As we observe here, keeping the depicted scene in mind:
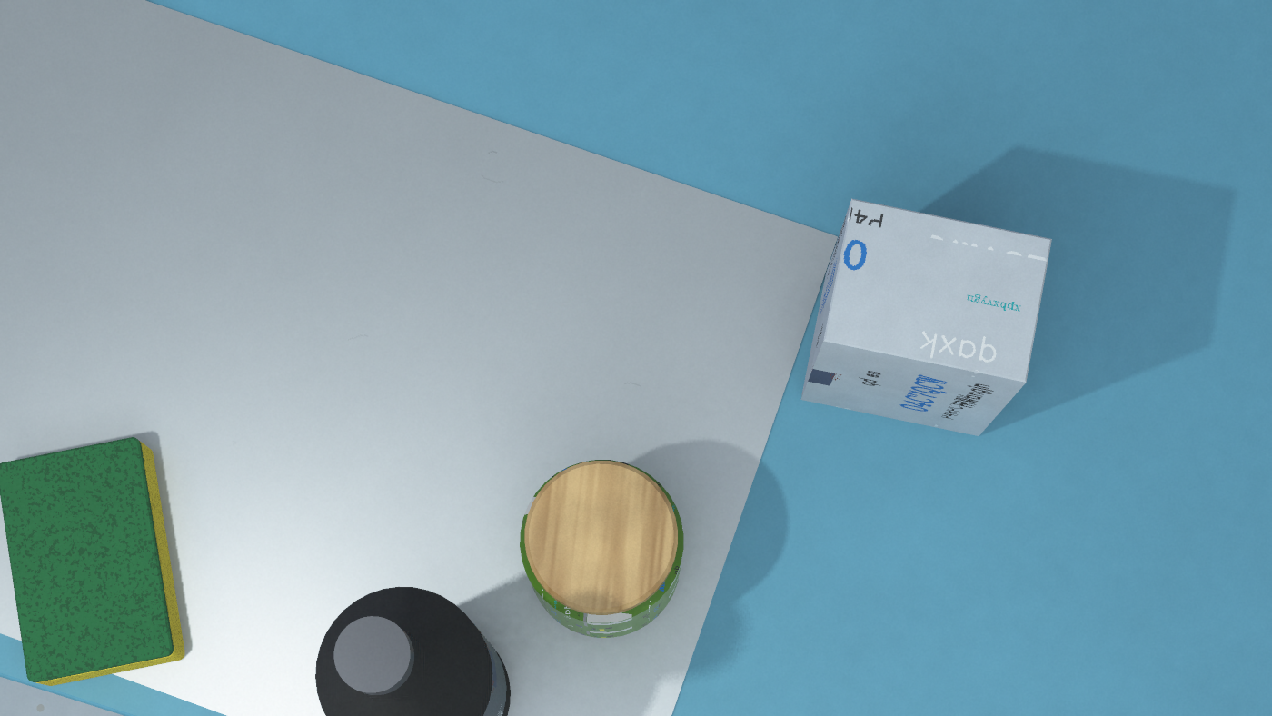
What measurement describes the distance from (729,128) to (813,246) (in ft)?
0.264

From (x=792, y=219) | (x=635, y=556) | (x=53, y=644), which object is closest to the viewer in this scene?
(x=635, y=556)

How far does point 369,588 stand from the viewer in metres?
1.216

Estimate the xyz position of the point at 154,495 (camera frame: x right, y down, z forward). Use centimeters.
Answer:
(-25.1, 7.2, 121.0)

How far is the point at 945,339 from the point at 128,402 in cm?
44.3

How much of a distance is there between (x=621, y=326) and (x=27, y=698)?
34.15 inches

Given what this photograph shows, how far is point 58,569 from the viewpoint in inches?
46.51

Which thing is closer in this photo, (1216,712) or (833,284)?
(833,284)

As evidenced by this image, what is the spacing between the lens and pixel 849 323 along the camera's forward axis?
1.086 meters

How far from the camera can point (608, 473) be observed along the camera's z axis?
3.636ft

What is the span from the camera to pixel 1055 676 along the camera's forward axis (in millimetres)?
1209

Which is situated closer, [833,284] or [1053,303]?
[833,284]

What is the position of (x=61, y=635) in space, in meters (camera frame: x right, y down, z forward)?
(-0.291, 0.140, 1.175)

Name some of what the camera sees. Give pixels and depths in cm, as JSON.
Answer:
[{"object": "jar", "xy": [602, 548], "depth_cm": 110.1}, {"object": "sponge", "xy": [90, 561], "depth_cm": 118.2}]

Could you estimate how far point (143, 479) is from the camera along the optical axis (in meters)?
1.191

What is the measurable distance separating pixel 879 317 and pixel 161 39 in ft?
1.469

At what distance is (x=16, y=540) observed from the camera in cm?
118.4

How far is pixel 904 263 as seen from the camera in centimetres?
109.2
